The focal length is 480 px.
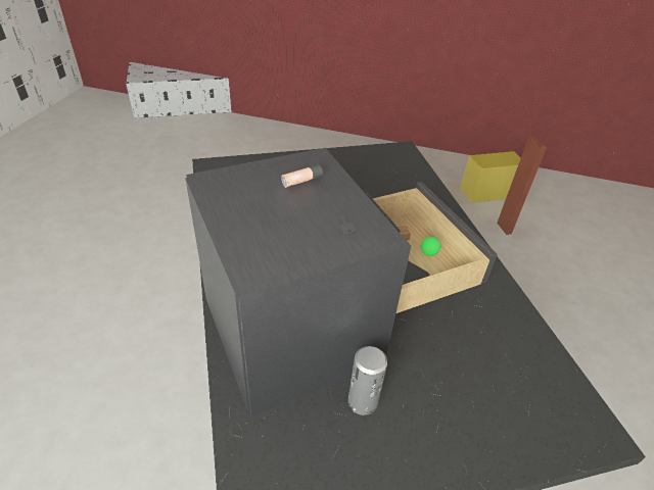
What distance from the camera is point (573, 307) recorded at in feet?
7.51

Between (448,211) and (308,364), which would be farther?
(448,211)

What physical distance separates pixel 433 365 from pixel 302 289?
0.39 m

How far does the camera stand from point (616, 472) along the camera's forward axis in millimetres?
1704

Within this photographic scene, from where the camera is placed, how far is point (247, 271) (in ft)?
2.14

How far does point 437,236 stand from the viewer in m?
1.01

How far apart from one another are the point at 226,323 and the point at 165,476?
44.03 inches

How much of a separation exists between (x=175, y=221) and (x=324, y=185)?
1.98 m

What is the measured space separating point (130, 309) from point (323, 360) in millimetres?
1598

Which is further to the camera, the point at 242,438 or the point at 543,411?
the point at 543,411

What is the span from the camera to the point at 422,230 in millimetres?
1039

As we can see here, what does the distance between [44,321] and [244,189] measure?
1728 millimetres

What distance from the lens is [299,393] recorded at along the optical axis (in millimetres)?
841

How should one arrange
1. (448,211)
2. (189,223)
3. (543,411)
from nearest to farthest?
(543,411)
(448,211)
(189,223)

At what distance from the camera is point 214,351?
36.02 inches

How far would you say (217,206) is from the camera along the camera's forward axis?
2.479ft

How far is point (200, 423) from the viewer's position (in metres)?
1.76

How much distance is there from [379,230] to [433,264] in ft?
0.89

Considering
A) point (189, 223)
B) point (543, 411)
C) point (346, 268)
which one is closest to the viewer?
point (346, 268)

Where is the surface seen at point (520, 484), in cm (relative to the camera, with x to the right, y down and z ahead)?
(30.7, 38.0, 75.8)

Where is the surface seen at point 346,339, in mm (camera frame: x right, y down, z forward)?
(33, 157, 795)

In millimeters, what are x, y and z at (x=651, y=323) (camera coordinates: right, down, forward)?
(1522, 367, 2242)
